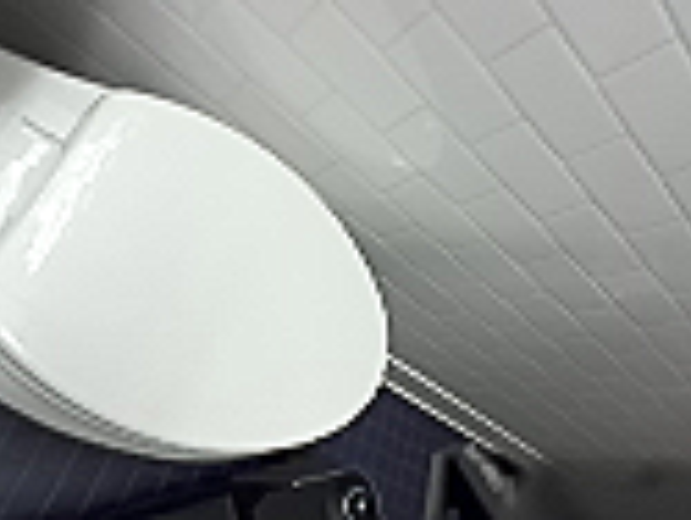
(1) Going by depth from the camera, is the spot at pixel column 644, row 224 the nearer one relative to the spot at pixel column 577, row 262?
[a] Yes [b] No
Solution: a
(2) Find the real distance, not the image one, between the spot at pixel column 461, row 240 and the spot at pixel column 262, row 74.
[a] 59.6 centimetres [b] 35.6 centimetres
Solution: b
(3) So is the spot at pixel column 262, row 74 further from the camera than 70 centimetres, would you say?
[a] Yes [b] No
Solution: b
(4) the depth at the spot at pixel column 522, row 35?
[a] 89.7 centimetres [b] 44.5 centimetres [c] 63.2 centimetres [d] 31.4 centimetres
Solution: b
